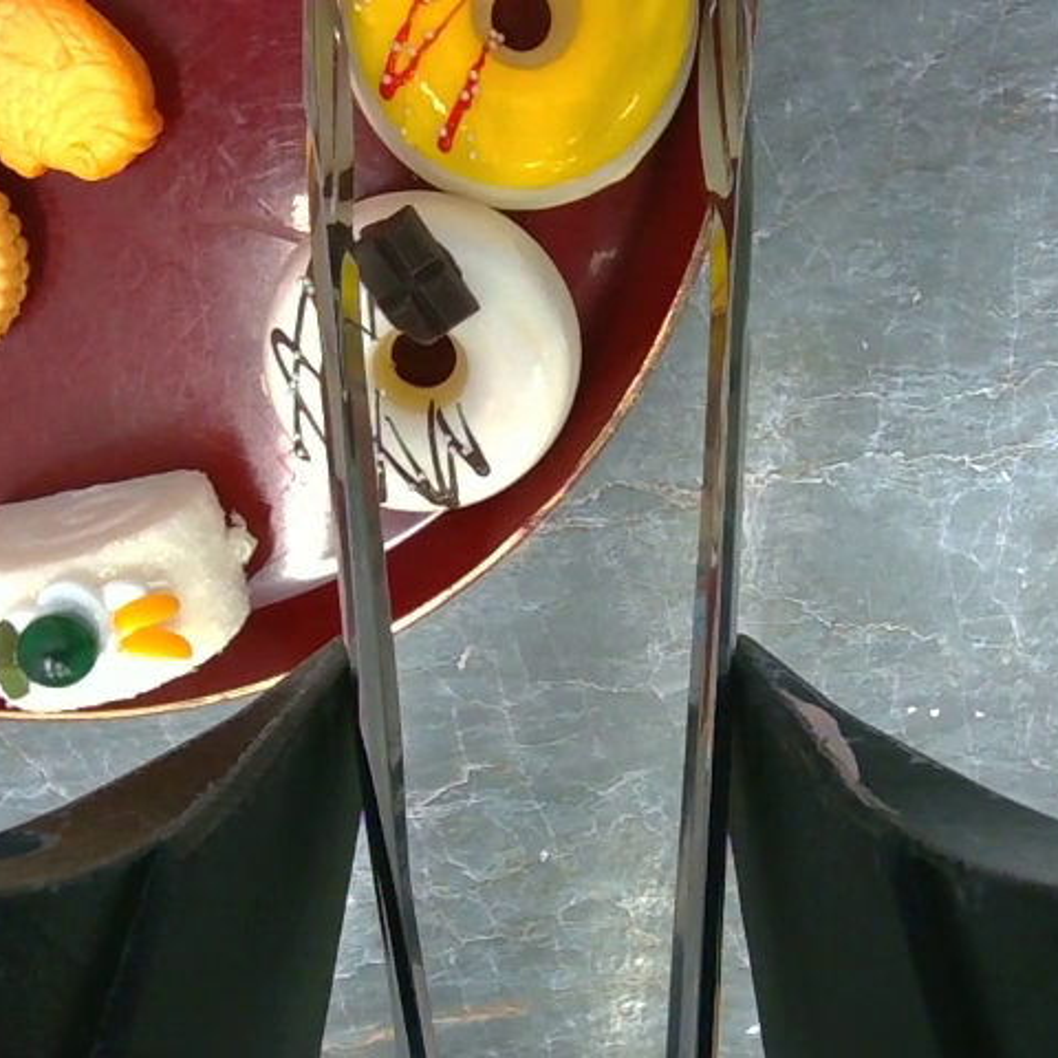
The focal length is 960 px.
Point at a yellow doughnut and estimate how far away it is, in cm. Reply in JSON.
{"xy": [530, 100], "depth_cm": 17.3}
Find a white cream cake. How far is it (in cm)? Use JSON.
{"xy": [93, 589], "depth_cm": 18.7}
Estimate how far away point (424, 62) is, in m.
0.17
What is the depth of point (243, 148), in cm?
20.1
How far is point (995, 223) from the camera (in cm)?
22.0
